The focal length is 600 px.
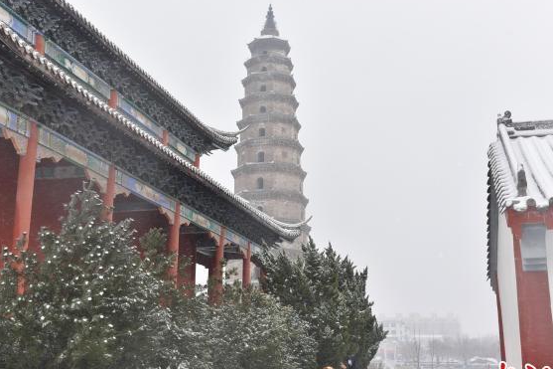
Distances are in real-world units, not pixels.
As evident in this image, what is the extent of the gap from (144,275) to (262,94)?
38015 mm

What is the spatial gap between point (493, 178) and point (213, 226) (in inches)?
498

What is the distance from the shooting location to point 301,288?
18008 mm

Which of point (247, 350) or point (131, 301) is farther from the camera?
point (247, 350)

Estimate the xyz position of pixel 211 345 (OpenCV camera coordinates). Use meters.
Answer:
(-1.25, 3.13, 11.59)

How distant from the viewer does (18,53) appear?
9656mm

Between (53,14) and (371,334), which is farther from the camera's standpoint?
(371,334)

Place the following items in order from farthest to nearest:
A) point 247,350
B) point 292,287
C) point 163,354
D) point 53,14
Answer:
1. point 292,287
2. point 53,14
3. point 247,350
4. point 163,354

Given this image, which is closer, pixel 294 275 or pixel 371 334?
pixel 294 275

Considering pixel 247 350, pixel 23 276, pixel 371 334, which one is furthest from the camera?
pixel 371 334

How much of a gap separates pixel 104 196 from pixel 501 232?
883 centimetres

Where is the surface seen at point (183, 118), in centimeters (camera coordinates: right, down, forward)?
(-345, -242, 2227)

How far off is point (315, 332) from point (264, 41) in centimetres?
3387

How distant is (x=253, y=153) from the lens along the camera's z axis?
4494cm

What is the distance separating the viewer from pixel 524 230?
7.35m

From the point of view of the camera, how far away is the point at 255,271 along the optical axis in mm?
43402

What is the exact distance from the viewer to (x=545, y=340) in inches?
278

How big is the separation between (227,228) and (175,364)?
1135 centimetres

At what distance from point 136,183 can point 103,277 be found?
7.66 meters

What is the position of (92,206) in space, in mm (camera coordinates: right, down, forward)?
(-2640, 314, 8602)

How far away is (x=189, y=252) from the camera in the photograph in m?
22.6

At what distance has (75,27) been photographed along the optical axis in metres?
16.3

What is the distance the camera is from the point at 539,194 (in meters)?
7.71
